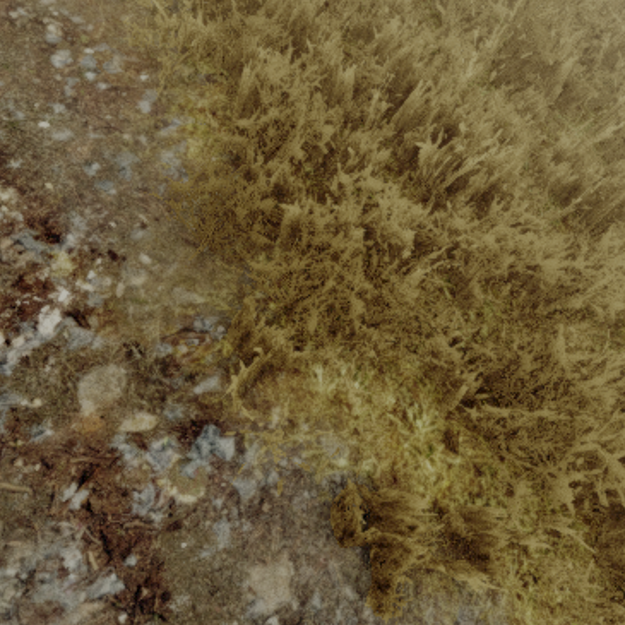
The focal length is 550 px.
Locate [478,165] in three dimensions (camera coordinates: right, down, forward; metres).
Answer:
(0.87, -0.77, 2.77)

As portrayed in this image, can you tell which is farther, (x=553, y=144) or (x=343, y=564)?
(x=553, y=144)

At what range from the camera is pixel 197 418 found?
218cm

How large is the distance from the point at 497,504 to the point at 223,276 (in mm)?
1588

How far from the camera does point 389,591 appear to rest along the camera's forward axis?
194 cm

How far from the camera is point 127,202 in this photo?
2.43 m

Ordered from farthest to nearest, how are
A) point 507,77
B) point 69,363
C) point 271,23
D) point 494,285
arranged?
point 507,77, point 494,285, point 271,23, point 69,363

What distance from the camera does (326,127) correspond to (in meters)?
2.35

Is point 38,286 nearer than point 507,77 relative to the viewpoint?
Yes

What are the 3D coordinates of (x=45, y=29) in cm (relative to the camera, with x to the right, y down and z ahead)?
(-129, -138, 263)

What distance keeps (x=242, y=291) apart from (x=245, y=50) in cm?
127

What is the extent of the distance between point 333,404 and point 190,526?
734 mm

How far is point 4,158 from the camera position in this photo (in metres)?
2.32

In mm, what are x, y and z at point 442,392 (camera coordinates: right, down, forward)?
(621, 371, 2597)

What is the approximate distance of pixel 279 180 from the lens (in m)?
2.54

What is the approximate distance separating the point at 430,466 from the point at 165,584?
3.80 ft

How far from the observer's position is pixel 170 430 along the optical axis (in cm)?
213

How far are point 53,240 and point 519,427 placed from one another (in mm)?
2139

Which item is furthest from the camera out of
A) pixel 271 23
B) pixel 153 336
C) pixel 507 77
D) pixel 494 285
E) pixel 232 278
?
pixel 507 77

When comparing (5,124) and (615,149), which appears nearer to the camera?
(5,124)

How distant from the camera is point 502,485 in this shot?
7.52 feet

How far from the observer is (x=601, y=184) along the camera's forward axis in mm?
3215

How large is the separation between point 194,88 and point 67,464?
190 centimetres
